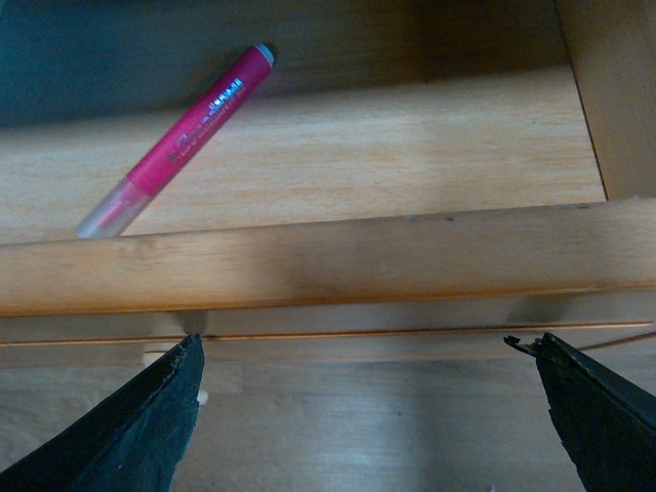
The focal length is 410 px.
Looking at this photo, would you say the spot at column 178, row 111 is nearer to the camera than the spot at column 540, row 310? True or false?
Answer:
false
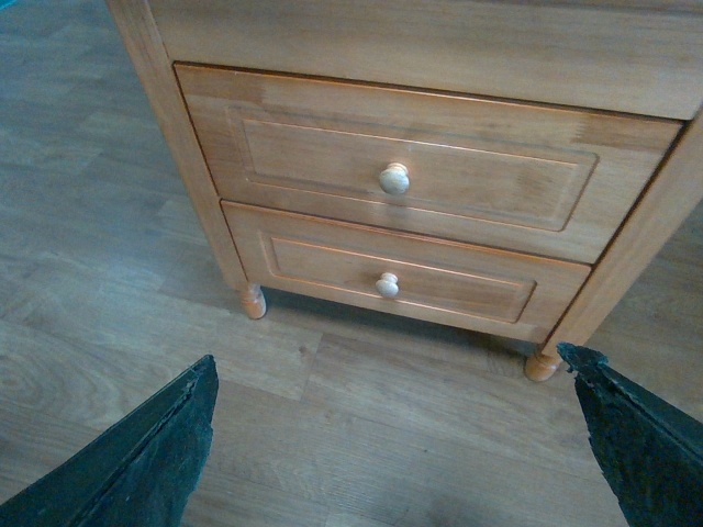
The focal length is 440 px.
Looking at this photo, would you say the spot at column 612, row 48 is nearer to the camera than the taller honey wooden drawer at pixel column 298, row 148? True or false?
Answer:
true
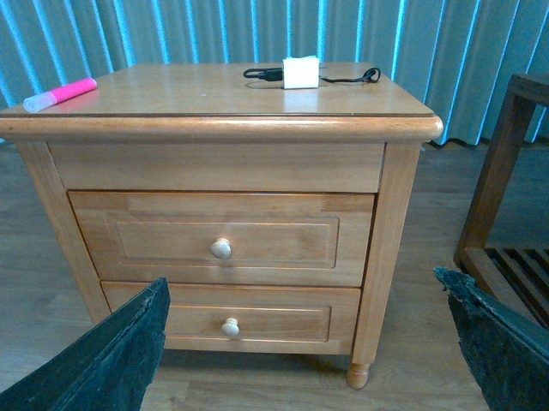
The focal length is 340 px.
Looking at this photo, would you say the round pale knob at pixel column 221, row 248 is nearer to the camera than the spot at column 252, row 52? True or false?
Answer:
true
